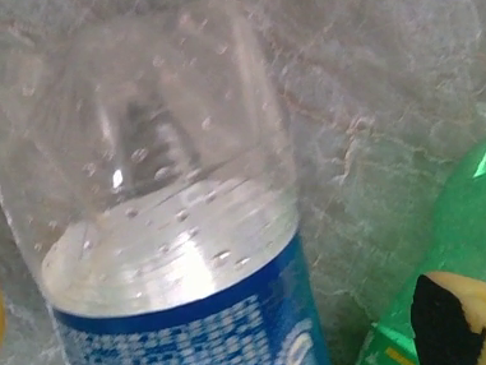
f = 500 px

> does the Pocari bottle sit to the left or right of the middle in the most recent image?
Left.
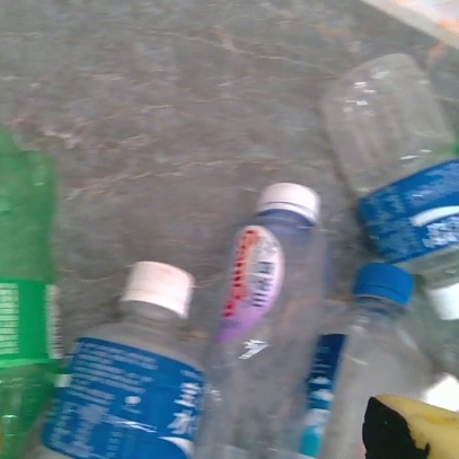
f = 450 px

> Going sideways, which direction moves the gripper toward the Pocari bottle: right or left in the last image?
Right.
